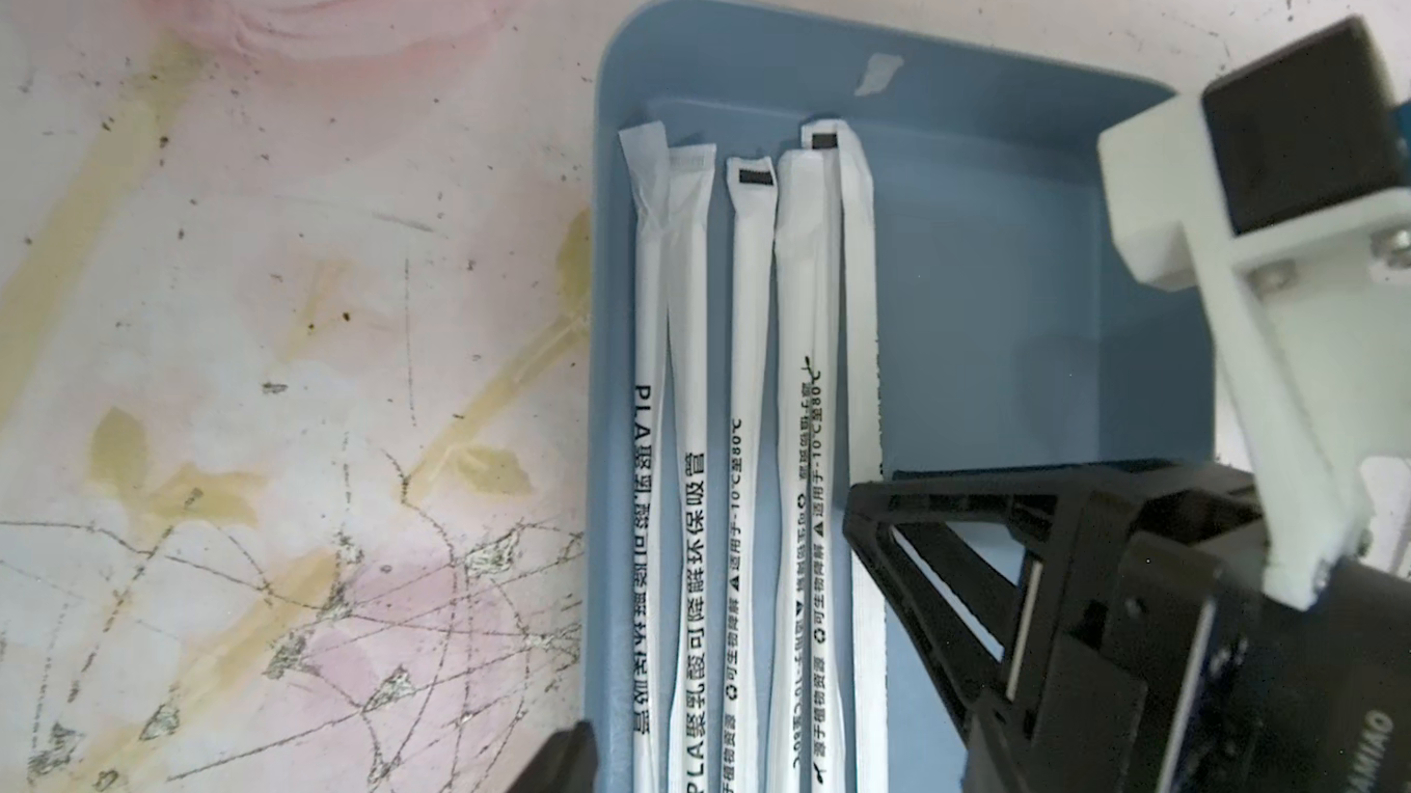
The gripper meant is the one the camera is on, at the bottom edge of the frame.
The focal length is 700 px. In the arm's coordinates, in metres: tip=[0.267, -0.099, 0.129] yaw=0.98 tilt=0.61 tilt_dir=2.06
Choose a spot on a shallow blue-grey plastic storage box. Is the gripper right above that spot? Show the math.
Shallow blue-grey plastic storage box: at (1042, 361)
Where the gripper would land: (669, 595)
Offset right in the image ≈ 0.126 m
Offset up in the image ≈ 0.064 m
Image right, in the arm's axes = (cos(yaw), sin(yaw)) = (cos(0.98), sin(0.98)) = (0.557, 0.830)
Image up, in the arm's axes = (-sin(yaw), cos(yaw)) = (-0.830, 0.557)
Move = offset right × image right + offset up × image up = 0.126 × (0.557, 0.830) + 0.064 × (-0.830, 0.557) = (0.017, 0.140) m
Target = tip + move = (0.267, -0.099) + (0.017, 0.140) = (0.284, 0.041) m
Distance to move = √(0.017² + 0.140²) = 0.141 m
Lined up (within 0.02 m)? 0.141 ≥ 0.02, so no
